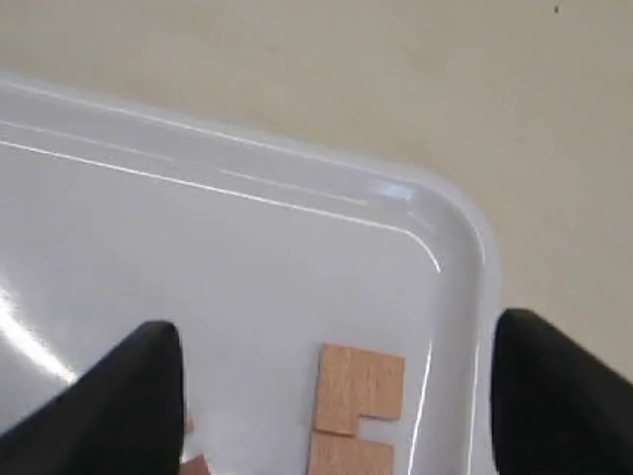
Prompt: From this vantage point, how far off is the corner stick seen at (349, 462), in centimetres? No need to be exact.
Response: 22 cm

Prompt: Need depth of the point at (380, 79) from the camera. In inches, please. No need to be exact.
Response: 10 in

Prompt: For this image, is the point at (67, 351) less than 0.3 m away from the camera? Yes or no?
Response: yes

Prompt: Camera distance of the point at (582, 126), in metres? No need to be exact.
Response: 0.27 m

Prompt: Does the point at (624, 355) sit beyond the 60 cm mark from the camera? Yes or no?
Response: no

